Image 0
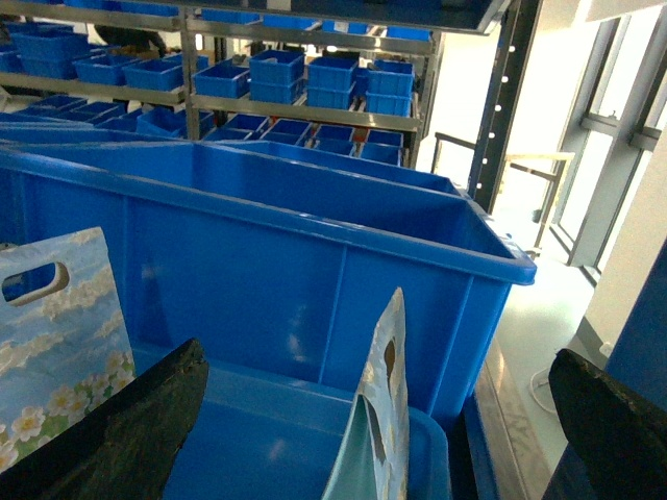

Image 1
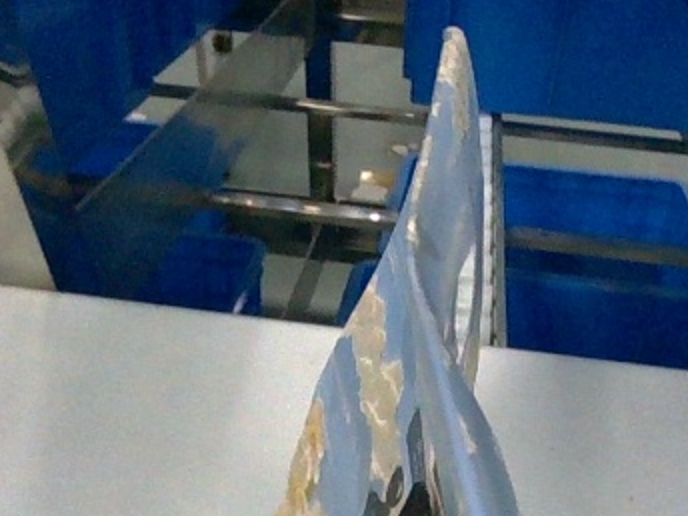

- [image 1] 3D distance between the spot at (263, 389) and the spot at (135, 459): 6 cm.
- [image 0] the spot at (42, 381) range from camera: 25 cm.
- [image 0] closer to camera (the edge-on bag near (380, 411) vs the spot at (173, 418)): The spot at (173, 418).
